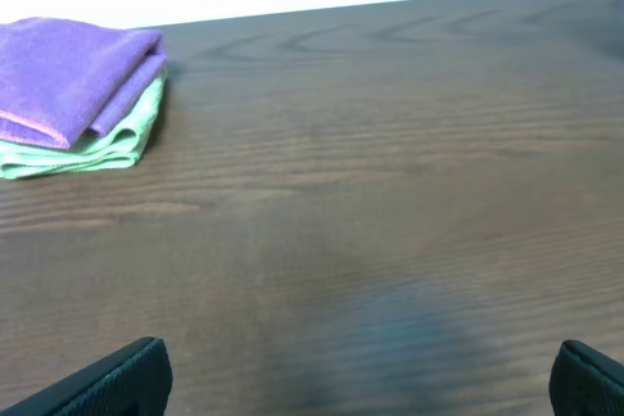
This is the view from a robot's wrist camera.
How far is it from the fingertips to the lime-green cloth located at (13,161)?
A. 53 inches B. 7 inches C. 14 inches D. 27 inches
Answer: C
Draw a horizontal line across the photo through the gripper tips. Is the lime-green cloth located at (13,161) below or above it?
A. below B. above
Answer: B
